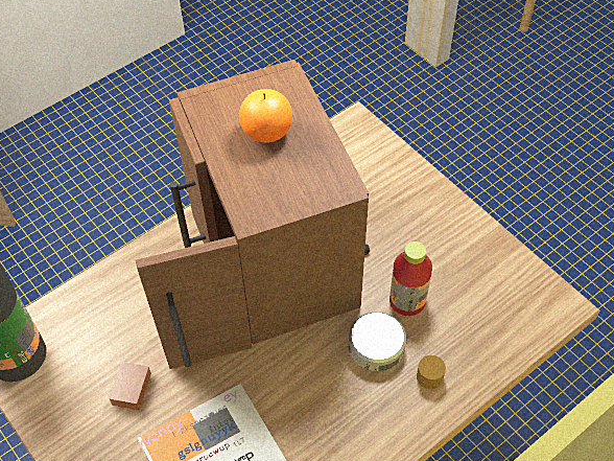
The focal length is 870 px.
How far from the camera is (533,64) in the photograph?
107.60 inches

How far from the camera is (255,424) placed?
1.23m

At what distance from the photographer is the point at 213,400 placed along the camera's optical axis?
1.25 m

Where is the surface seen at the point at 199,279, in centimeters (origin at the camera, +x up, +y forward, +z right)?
(-6.3, 112.4, -13.8)

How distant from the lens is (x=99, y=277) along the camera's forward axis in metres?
1.39

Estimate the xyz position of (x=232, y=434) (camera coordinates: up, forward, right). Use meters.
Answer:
(-0.285, 1.218, -0.104)

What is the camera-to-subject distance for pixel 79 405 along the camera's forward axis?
126.3 cm

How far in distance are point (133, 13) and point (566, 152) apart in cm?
134.1

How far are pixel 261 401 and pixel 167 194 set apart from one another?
1.29 meters

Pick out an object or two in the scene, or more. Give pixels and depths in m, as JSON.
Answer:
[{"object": "can", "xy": [377, 341], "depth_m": 1.277}, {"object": "cylinder", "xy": [430, 372], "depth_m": 1.249}, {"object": "bottle", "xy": [410, 280], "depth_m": 1.260}]

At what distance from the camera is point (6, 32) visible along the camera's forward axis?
93.92 inches

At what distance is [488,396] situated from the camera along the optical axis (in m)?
1.26

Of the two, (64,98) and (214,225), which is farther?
(64,98)

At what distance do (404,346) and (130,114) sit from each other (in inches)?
63.20

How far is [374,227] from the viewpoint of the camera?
1.44 metres

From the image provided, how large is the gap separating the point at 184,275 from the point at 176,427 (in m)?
0.25
